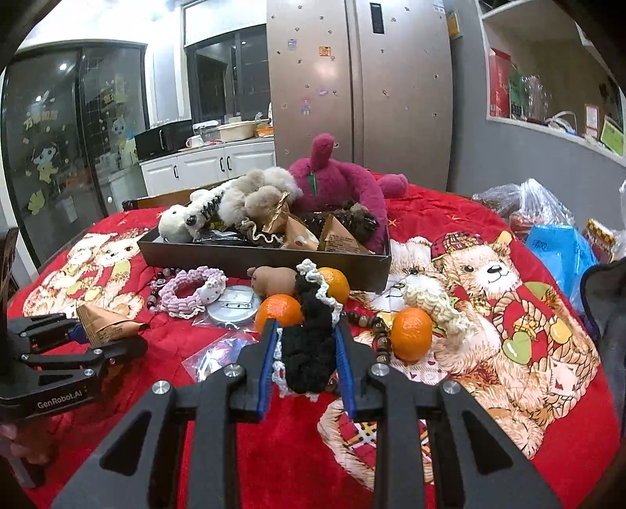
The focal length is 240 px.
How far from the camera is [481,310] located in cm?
18.6

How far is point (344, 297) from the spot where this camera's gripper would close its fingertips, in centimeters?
7.8

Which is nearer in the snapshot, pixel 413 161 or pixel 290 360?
pixel 290 360

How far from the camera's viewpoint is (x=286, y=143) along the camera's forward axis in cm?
108.3

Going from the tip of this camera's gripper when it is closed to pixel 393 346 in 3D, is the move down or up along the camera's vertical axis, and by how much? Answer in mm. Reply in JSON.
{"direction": "down", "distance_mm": 24}

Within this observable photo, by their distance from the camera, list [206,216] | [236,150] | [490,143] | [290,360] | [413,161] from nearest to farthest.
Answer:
[290,360] < [206,216] < [490,143] < [413,161] < [236,150]

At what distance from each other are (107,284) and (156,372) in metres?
0.197

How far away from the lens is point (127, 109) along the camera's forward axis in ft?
4.584

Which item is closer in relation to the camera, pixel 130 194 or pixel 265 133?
pixel 265 133

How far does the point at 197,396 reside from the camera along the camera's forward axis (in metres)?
0.064

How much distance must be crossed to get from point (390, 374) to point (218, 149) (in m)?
1.803

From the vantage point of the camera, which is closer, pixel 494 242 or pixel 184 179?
pixel 494 242

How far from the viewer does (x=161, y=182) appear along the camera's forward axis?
1.691 metres

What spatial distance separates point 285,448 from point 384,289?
16.4 cm

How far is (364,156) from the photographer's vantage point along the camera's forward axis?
3.481 ft

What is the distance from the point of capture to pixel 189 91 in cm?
163.4

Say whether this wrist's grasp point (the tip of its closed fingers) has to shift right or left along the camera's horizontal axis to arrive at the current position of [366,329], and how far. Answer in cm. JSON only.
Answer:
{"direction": "right", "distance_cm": 4.8}

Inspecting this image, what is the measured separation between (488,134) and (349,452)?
3.666 feet

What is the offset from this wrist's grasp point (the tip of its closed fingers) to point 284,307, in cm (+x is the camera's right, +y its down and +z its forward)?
(-1.8, -0.3, 4.6)

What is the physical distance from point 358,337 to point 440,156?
1.167 m

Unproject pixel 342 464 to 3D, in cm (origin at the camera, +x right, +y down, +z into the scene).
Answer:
(2.0, 11.5, 9.9)

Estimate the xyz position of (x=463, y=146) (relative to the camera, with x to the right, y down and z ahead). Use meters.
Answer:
(0.764, -0.565, 0.893)

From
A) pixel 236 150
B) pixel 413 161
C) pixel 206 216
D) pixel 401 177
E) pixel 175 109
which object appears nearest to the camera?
pixel 206 216

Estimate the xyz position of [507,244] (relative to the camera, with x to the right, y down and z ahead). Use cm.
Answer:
(27.7, -2.4, 24.5)

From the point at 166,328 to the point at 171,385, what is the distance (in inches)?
6.45

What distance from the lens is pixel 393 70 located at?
0.787 m

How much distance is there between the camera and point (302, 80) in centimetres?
88.8
